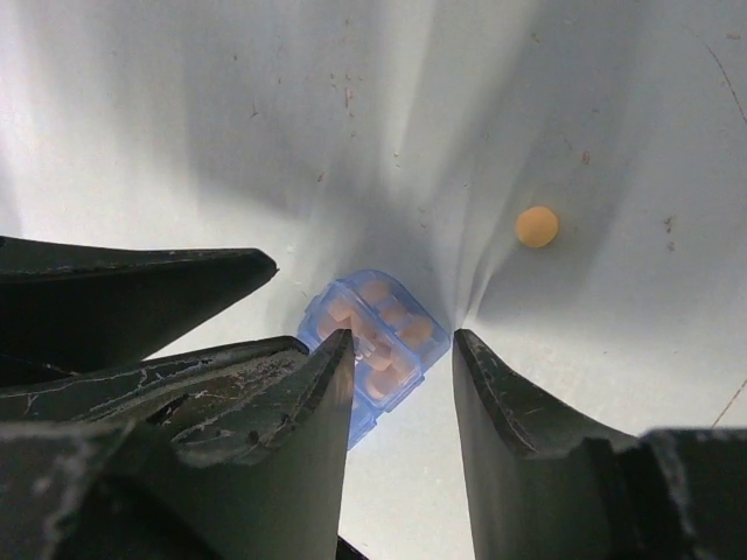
Q: How far is the translucent blue pill box located at (365,303) from my fingertips?
A: roughly 18 mm
Q: Is the tiny round orange pill located at (537,224) left or right of the gripper, and by how much?
A: 35 mm right
Q: How far forward, along the gripper's axis, is the tiny round orange pill located at (537,224) from the tips of the jaws?
A: roughly 13 mm
